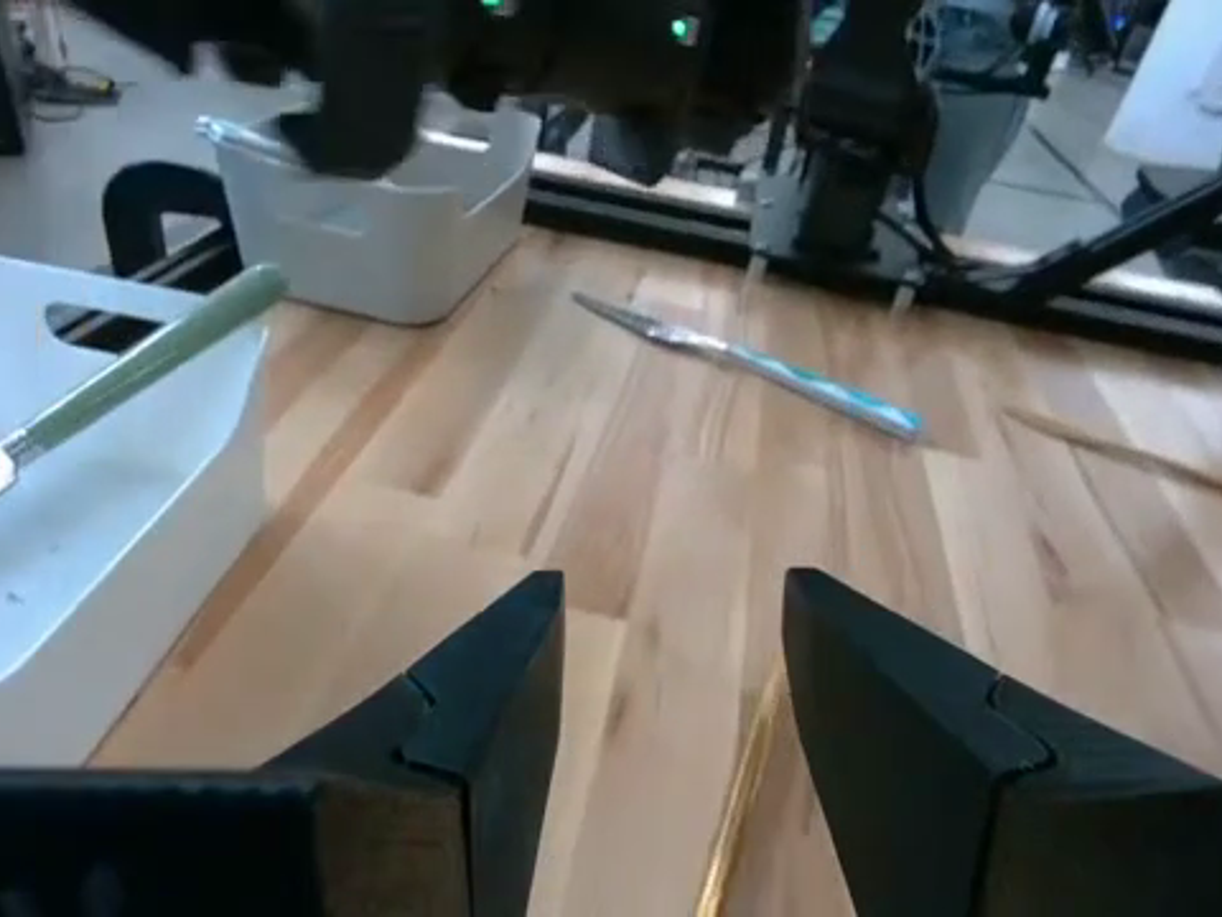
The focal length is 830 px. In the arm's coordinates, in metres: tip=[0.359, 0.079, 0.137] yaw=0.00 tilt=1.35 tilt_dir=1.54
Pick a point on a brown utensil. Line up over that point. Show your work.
Brown utensil: pixel (739, 790)
Where the gripper would land: below the picture
Gap right in the picture ≈ 0.048 m
Gap up in the picture ≈ 0.080 m
Picture right, in the arm's axes = (cos(yaw), sin(yaw)) = (cos(0.00), sin(0.00)) = (1.000, 0.000)
Picture up, in the arm's axes = (-sin(yaw), cos(yaw)) = (0.000, 1.000)
Move = gap right × picture right + gap up × picture up = 0.048 × (1.000, 0.000) + 0.080 × (0.000, 1.000) = (0.048, 0.080) m
New position = tip + move = (0.359, 0.079) + (0.048, 0.080) = (0.407, 0.159) m
Distance to move = √(0.048² + 0.080²) = 0.093 m
Lined up already (within 0.02 m)? 0.093 ≥ 0.02, so no
